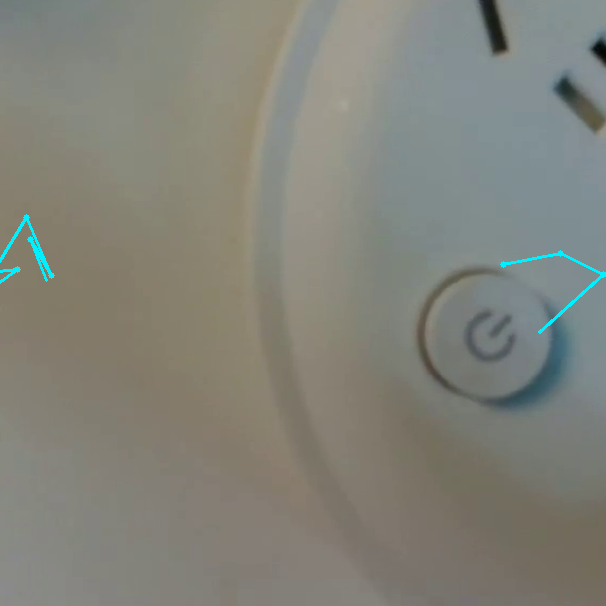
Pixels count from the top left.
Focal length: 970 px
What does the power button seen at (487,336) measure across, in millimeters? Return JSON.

{"result_mm": 15}

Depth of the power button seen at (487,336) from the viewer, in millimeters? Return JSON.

{"result_mm": 110}

